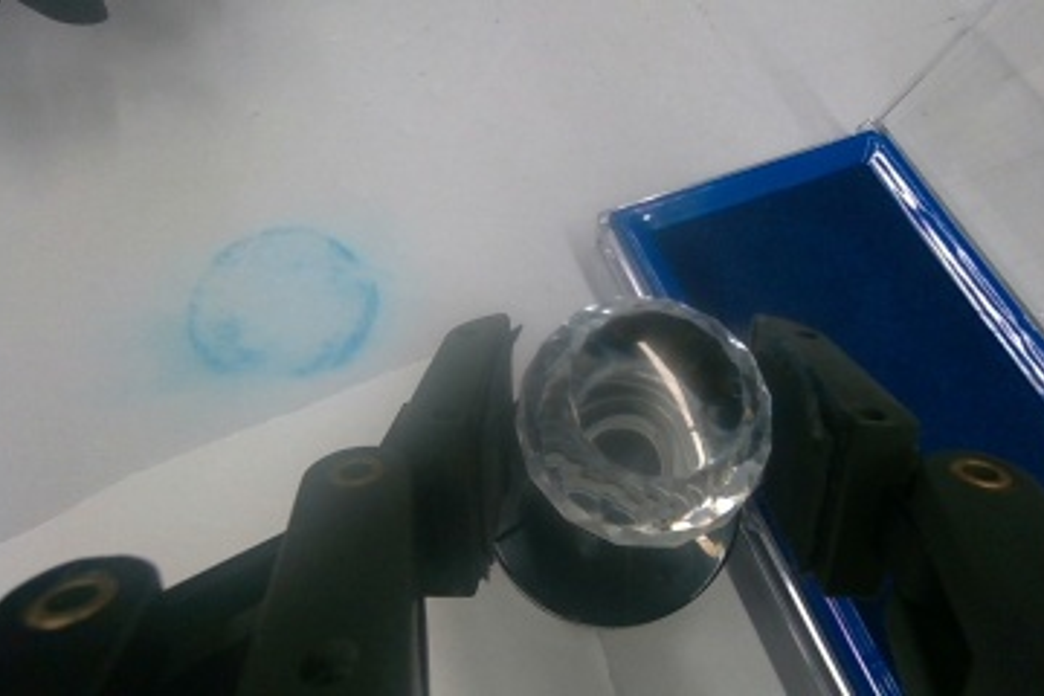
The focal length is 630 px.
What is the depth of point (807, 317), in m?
0.153
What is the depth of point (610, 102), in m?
0.198
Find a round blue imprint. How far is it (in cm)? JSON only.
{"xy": [282, 311], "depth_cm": 16.3}
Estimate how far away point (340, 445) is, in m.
0.149
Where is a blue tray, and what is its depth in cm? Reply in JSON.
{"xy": [816, 239], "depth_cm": 16.2}
